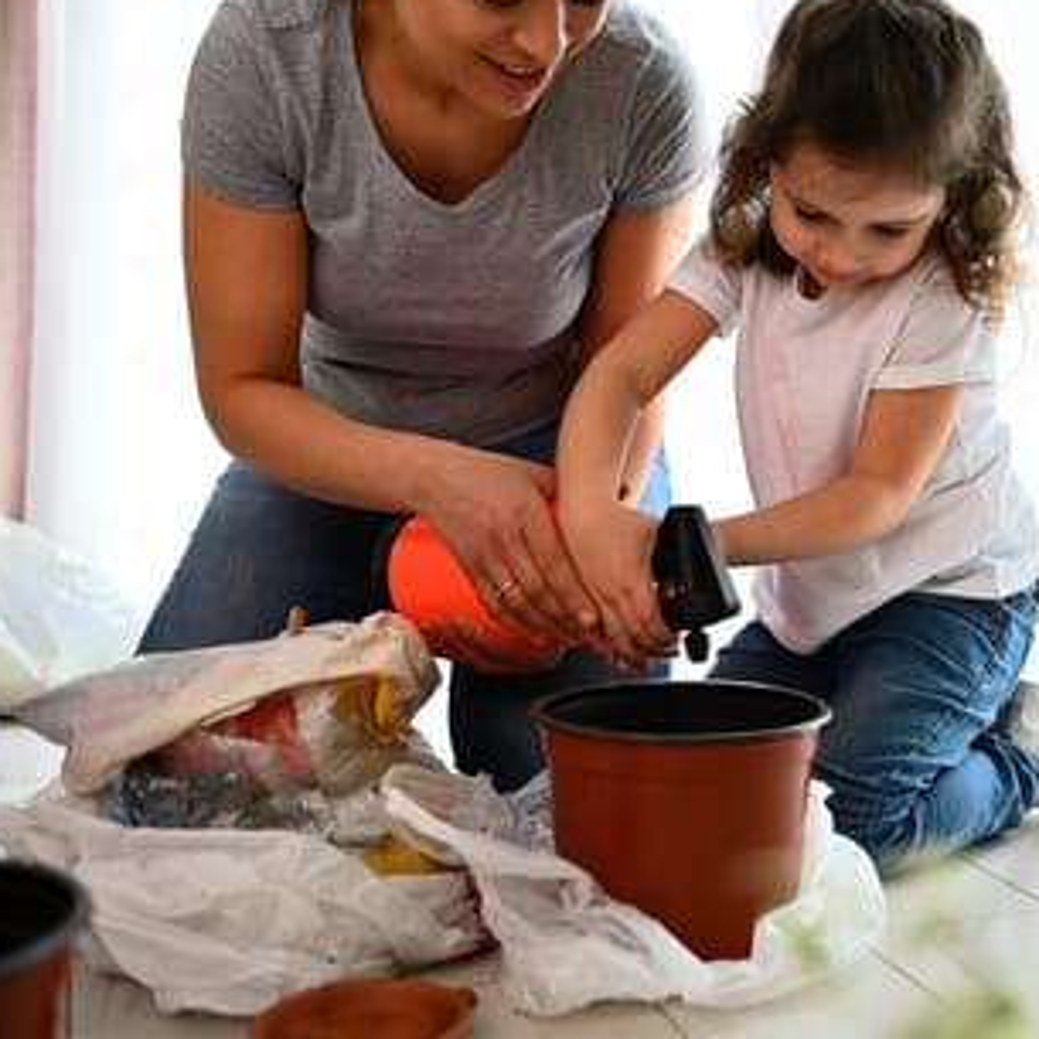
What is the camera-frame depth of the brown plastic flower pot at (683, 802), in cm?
113.1
